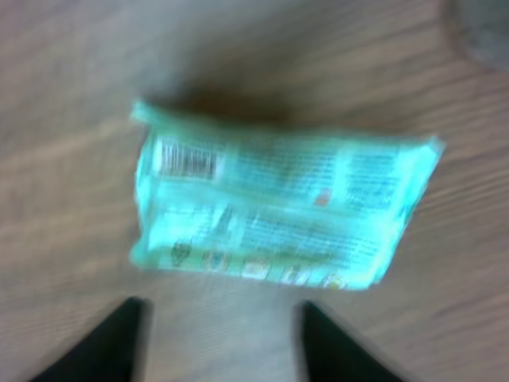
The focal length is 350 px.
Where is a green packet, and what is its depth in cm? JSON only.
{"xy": [274, 207], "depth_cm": 14.8}
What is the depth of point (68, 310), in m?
0.204
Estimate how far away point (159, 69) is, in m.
0.149
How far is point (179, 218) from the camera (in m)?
0.151
